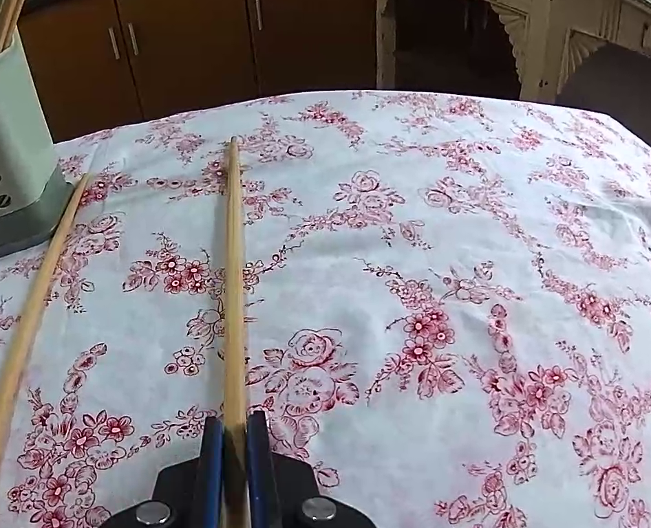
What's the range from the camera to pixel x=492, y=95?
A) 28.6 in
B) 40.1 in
B) 40.1 in

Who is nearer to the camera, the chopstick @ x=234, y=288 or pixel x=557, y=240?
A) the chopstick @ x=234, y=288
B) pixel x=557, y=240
A) the chopstick @ x=234, y=288

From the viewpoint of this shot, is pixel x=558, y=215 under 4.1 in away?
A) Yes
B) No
B) No

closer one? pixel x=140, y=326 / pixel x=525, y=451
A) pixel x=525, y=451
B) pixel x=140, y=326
A) pixel x=525, y=451

